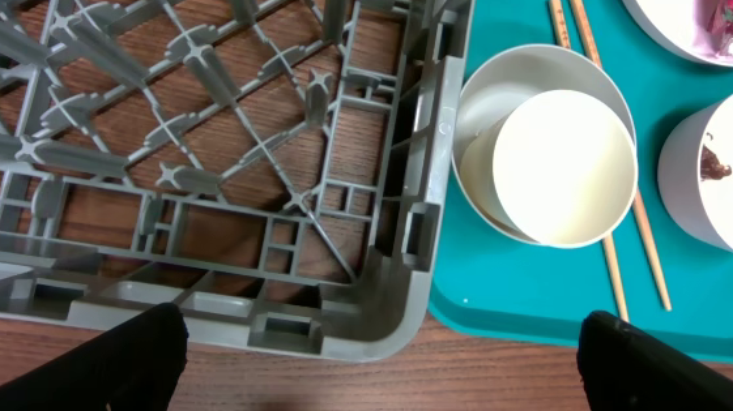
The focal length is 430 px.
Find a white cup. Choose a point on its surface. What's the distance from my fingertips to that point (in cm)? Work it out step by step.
Where the fingertips would meet: at (379, 327), depth ≈ 9.5 cm
White cup: at (549, 163), depth ≈ 20.6 cm
Forward = object depth − fingertip depth = 20.6 − 9.5 = 11.1 cm
Right of the fingertips ≈ 8.1 cm
Down from the fingertips ≈ -4.0 cm
Straight-line distance = √(forward² + right² + down²) = √(11.1² + 8.1² + (-4.0)²) = 14.3 cm
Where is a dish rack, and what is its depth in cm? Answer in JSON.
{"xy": [47, 278], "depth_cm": 17.4}
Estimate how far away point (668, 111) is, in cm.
31.7
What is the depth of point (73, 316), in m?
0.156
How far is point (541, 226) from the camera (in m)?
0.202
